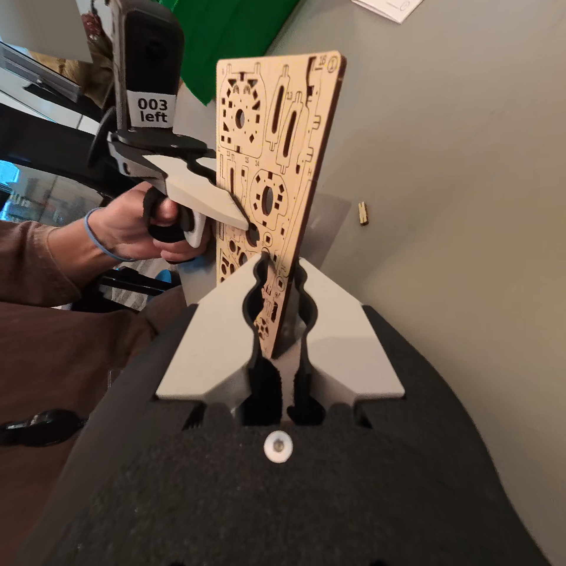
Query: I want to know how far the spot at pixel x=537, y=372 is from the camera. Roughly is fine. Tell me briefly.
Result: The spot at pixel x=537, y=372 sits 0.09 meters from the camera.
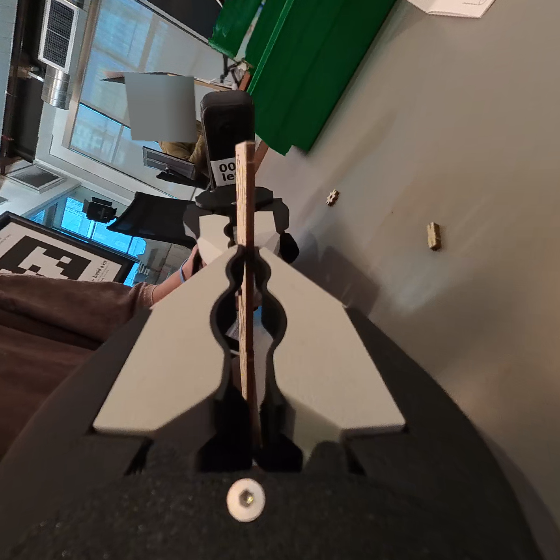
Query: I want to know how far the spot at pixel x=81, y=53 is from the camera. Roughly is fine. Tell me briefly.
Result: The spot at pixel x=81, y=53 sits 3.96 meters from the camera.
